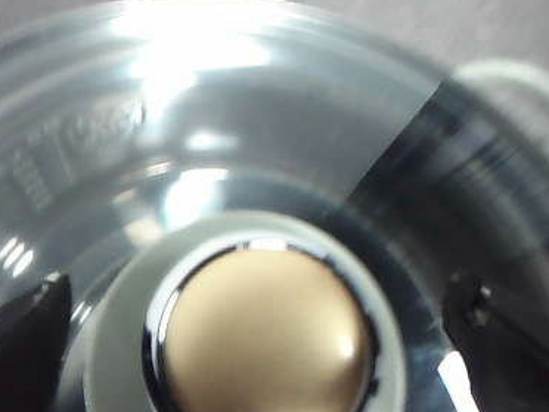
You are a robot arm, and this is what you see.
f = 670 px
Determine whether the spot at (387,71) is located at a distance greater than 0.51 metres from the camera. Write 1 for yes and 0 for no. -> 0
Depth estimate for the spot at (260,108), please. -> 0.235 metres
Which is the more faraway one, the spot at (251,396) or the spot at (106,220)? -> The spot at (106,220)
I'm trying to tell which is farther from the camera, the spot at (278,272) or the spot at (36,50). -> The spot at (36,50)
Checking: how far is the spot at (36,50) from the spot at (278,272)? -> 0.124 metres
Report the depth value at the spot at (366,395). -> 0.132 metres
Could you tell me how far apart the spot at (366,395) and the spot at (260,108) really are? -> 0.127 metres
